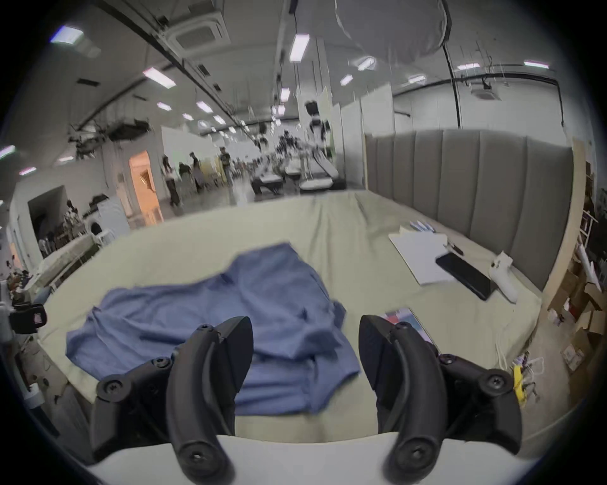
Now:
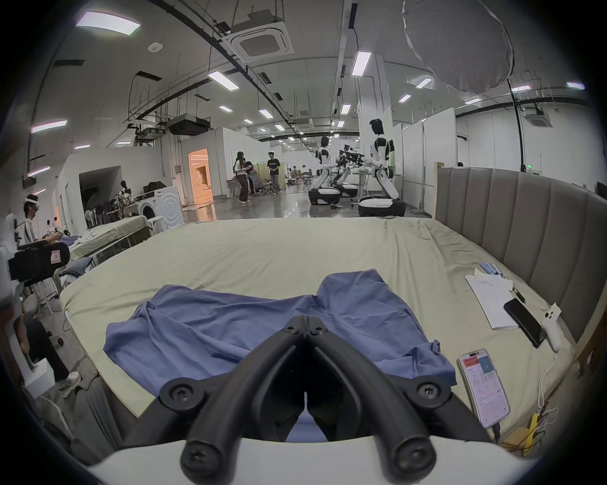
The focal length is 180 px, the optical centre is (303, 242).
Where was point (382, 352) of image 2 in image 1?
[278, 317]
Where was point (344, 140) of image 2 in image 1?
[287, 126]
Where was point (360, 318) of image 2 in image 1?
[264, 288]
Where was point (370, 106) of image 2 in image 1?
[309, 90]
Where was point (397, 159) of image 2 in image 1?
[336, 139]
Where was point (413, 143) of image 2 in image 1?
[352, 122]
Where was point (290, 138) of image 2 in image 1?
[231, 130]
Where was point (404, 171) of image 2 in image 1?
[345, 150]
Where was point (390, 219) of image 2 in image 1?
[320, 195]
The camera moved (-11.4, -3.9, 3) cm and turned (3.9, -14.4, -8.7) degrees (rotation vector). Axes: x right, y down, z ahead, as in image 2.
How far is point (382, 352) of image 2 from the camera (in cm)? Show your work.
In image 1: (278, 317)
Lens distortion: too large to triangulate
Estimated depth: about 23.3 cm
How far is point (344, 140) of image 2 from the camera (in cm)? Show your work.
In image 1: (287, 126)
Lens distortion: too large to triangulate
Estimated depth: about 713.0 cm
